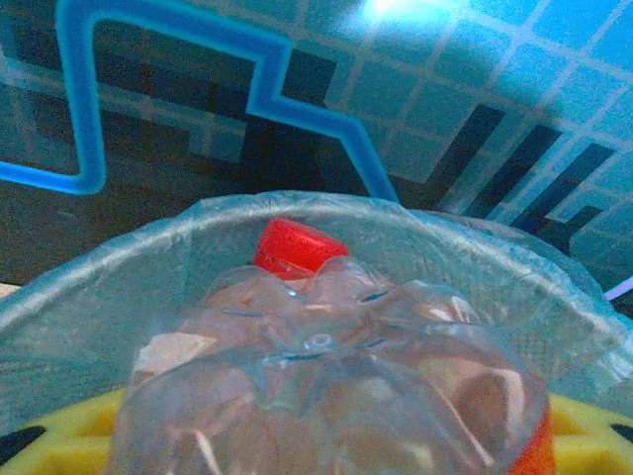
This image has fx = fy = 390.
Depth of the surface at (218, 363) from the viewer?
(A) 42 millimetres (B) 74 millimetres (C) 130 millimetres

B

I want the one farther from the camera, the surface at (27, 451) or the surface at (166, 162).
(A) the surface at (166, 162) (B) the surface at (27, 451)

A

i need the depth for the surface at (15, 227)
(A) 565 millimetres (B) 308 millimetres

B

Depth to the surface at (371, 40), please.
(A) 69 millimetres (B) 203 millimetres (C) 41 millimetres (D) 119 millimetres

B

I need to know if the surface at (579, 262) is closer than 200 millimetres to the camera.
(A) Yes (B) No

B

What distance separates the surface at (181, 246) from the camera?
(A) 116 millimetres (B) 38 millimetres (C) 22 millimetres (D) 67 millimetres

A

